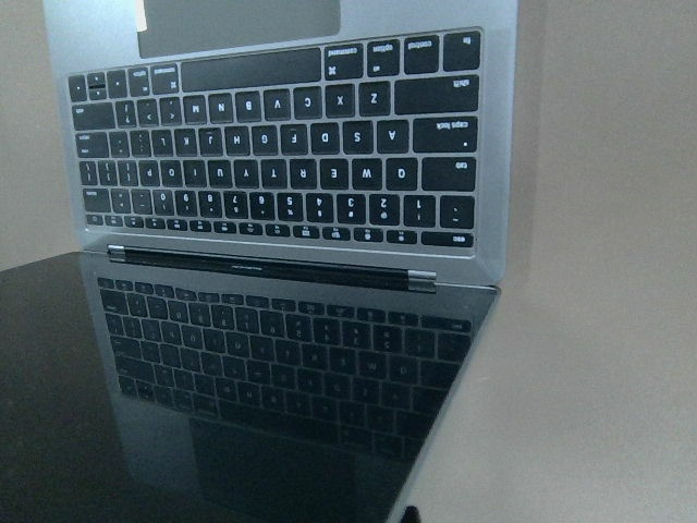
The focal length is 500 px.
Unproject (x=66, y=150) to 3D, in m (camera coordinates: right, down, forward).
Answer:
(-0.200, -0.077, 0.356)

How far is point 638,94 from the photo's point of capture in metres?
0.216

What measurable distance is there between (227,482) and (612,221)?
0.198 meters

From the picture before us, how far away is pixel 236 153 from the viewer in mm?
295

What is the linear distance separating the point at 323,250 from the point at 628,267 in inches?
6.02

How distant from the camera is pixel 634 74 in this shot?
0.215 meters

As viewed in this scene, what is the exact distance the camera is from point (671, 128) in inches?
8.41

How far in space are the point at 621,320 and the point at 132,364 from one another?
21.7 cm

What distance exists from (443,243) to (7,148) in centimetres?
35.1

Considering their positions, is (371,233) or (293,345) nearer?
(293,345)

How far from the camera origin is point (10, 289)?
0.289 metres

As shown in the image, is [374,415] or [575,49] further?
[575,49]

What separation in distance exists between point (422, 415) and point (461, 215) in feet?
0.409

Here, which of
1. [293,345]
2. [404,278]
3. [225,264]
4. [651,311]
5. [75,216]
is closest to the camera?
[293,345]

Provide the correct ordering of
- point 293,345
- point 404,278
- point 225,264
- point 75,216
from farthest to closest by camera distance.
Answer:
point 75,216
point 225,264
point 404,278
point 293,345

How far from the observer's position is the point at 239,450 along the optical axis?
0.455 feet

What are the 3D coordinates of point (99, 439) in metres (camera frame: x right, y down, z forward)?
(-0.072, 0.051, 0.144)

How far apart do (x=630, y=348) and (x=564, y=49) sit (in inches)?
5.56

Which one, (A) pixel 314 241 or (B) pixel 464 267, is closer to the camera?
(B) pixel 464 267

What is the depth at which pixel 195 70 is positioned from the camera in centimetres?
29.5

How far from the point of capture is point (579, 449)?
258 mm

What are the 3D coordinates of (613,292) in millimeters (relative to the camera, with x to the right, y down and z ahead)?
(124, 15, 237)

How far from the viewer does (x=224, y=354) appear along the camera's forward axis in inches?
7.85
